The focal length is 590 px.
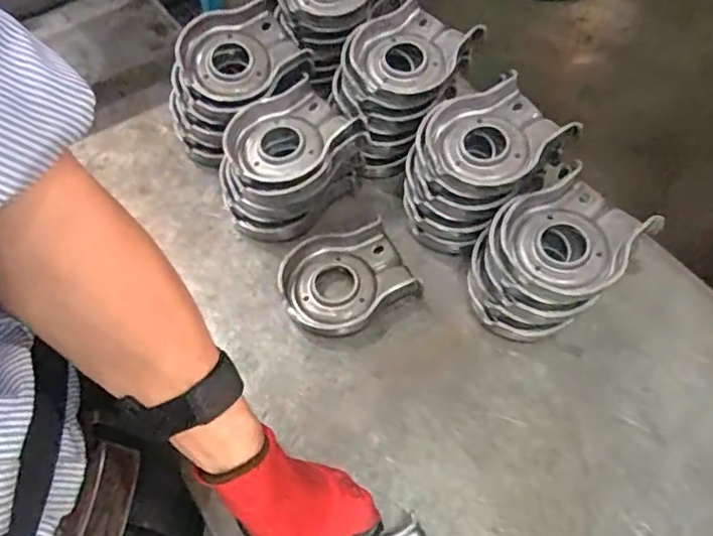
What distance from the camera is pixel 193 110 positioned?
600 mm

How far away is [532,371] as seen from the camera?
52.7 centimetres

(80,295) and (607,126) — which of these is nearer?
(80,295)

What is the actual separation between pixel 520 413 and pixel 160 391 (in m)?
0.317

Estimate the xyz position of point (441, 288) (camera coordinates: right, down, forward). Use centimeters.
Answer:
(8.3, 2.0, 56.9)

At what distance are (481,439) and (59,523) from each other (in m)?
0.318

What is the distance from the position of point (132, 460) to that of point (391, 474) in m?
0.209

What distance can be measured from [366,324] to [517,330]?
137mm

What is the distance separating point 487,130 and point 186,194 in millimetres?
317

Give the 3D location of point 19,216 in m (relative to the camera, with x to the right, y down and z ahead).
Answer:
(-0.156, -0.024, 0.273)

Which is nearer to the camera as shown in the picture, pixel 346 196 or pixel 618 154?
pixel 346 196

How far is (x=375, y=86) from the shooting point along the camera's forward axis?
0.571 m

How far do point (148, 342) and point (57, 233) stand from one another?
69mm

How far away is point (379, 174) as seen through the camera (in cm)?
64.1

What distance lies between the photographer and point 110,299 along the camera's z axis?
29.1cm

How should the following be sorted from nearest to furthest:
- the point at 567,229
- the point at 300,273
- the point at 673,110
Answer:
the point at 567,229 → the point at 300,273 → the point at 673,110

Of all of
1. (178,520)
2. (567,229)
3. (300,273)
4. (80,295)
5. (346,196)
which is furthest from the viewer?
(346,196)

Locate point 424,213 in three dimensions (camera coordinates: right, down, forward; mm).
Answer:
(66, -54, 572)

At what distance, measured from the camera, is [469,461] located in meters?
0.483

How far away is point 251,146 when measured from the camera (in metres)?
0.570

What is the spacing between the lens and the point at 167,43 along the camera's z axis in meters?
1.626

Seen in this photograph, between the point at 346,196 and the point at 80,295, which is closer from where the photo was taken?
the point at 80,295

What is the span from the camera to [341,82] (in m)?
0.580
